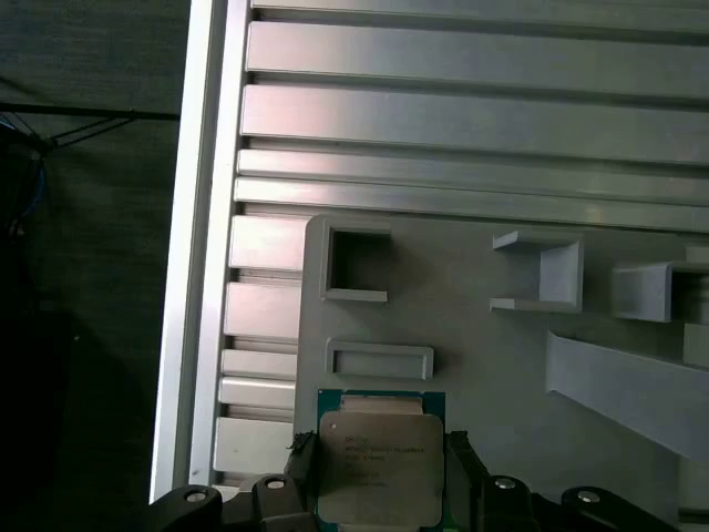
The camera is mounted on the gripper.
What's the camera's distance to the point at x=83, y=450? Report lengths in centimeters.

From the viewpoint of this photo, the point at x=83, y=450 is 108.4 centimeters away.

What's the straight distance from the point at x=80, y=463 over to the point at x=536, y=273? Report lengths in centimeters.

Between the point at x=80, y=463 and the point at x=536, y=273, the distance is 124.0 centimeters.

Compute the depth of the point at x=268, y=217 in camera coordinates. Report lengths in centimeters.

The depth of the point at x=268, y=217 is 26.2 centimeters.

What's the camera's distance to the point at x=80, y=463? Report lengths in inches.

In camera coordinates, the point at x=80, y=463 has a depth of 42.6 inches.

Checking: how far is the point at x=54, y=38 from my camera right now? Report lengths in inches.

From where the picture was taken, the point at x=54, y=38 is about 45.7 inches away.

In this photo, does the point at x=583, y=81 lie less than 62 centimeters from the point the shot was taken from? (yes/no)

Yes

